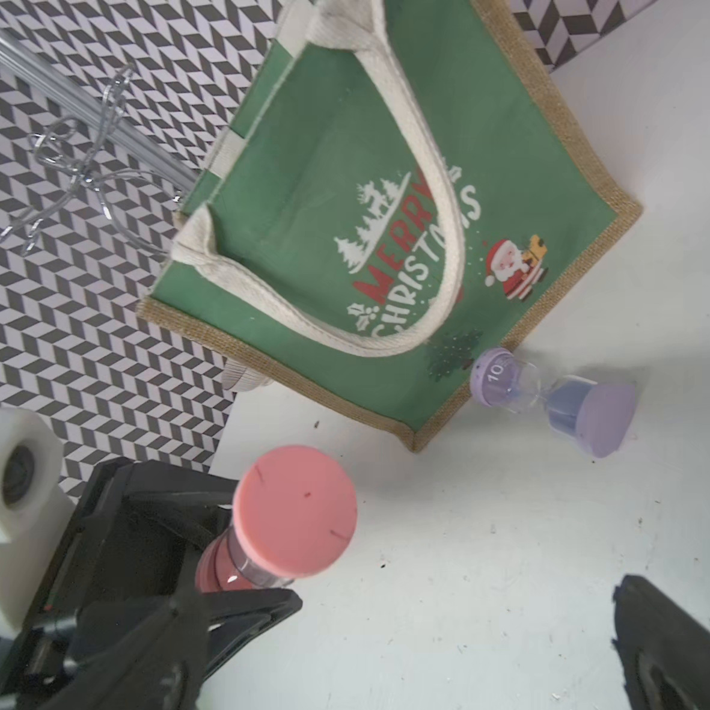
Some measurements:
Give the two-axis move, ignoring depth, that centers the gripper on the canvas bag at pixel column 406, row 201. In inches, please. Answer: right: 0.4 in, up: 2.6 in
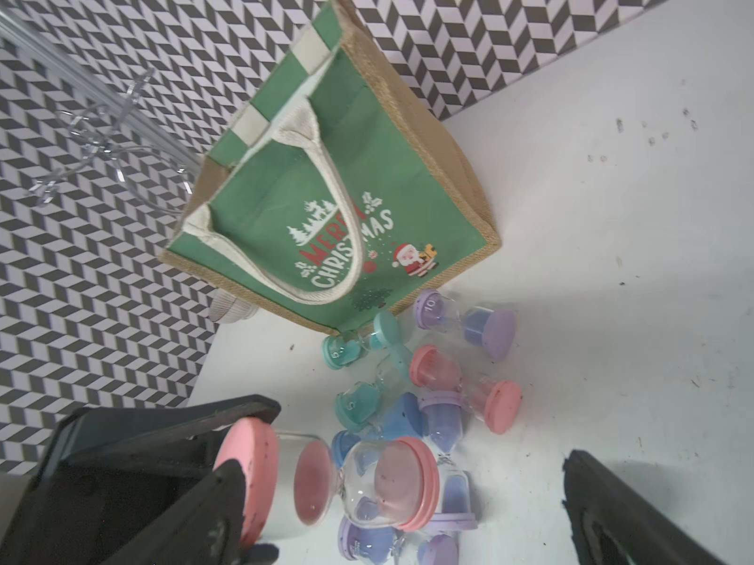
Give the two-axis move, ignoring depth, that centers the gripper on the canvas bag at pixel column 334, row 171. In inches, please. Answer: left: 1.7 in, up: 2.3 in
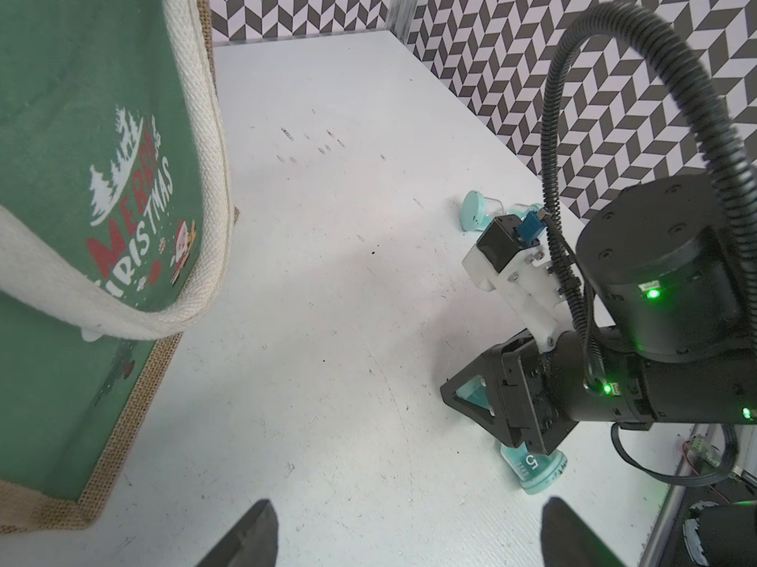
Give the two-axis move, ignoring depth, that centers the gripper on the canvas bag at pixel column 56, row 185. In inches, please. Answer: left: 4.3 in, up: 2.5 in
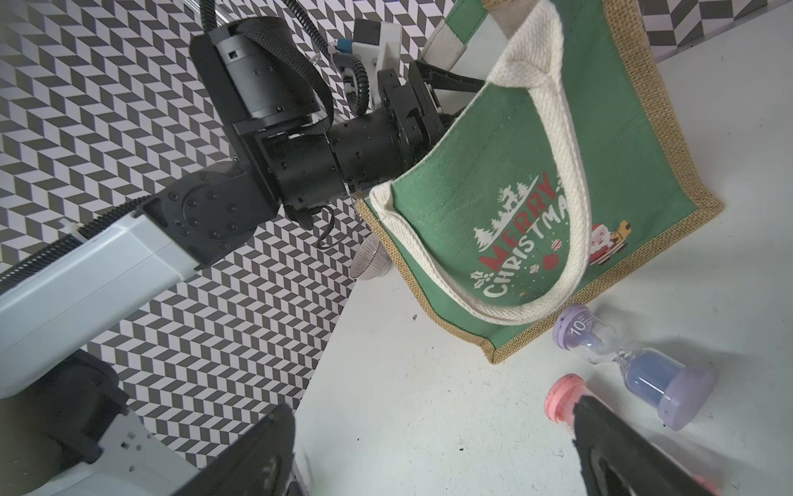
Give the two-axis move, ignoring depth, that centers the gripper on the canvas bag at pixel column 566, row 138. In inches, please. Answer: right: 3.1 in, up: 2.9 in
